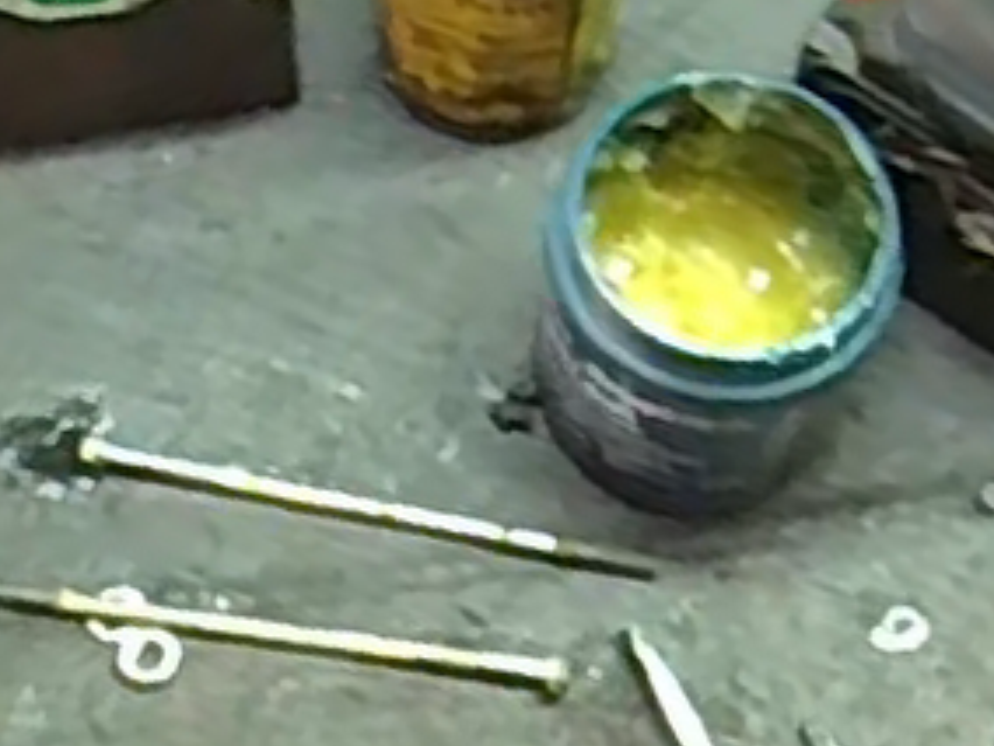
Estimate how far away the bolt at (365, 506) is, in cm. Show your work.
Endpoints: (76, 450), (653, 574)
Real size: about 17.1 cm
Size in the image = sqrt((653 - 76)^2 + (574 - 450)^2) = 590 px
Focal length: about 2030 px
Depth = focal length * real size / size in the image = 2030 * 17.1 / 590 = 58.8 cm
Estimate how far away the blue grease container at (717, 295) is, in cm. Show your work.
Endpoints: (717, 71), (717, 520)
Real size: about 12.6 cm
Size in the image = 520 - 71 = 449 px
Depth = focal length * real size / size in the image = 2030 * 12.6 / 449 = 57.0 cm
